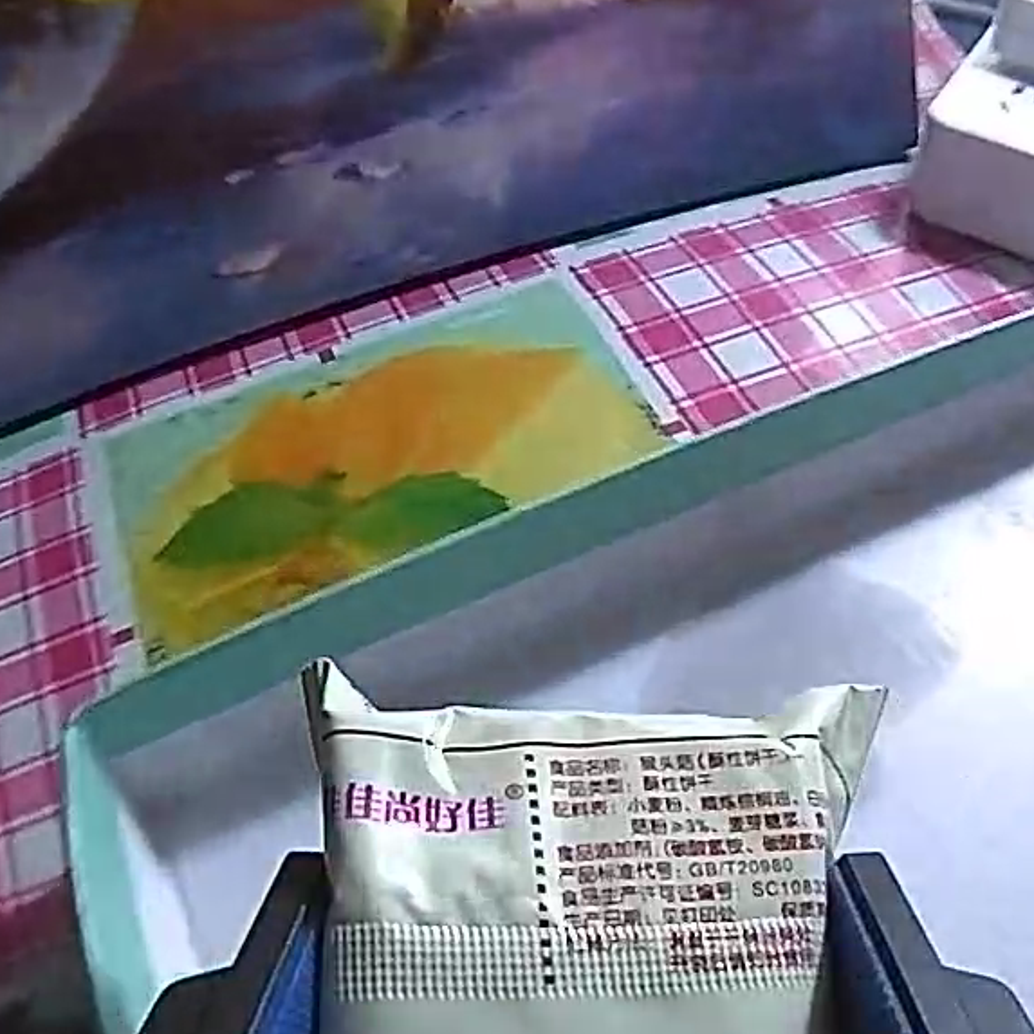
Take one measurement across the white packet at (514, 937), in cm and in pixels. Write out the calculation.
Real span ≈ 5.0 cm
Endpoints: (329, 929), (823, 953)
Span in pixels = sqrt((823 - 329)^2 + (953 - 929)^2) = 495 px
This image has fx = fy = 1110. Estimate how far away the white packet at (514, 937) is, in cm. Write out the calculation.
Depth = focal length * real span / span in pixels = 1110 * 5.0 / 495 = 11.2 cm
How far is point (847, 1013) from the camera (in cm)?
10.2
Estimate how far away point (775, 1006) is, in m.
0.104
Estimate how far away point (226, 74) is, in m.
0.218
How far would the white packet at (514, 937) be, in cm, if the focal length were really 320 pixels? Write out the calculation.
Depth = focal length * real span / span in pixels = 320 * 5.0 / 495 = 3.2 cm
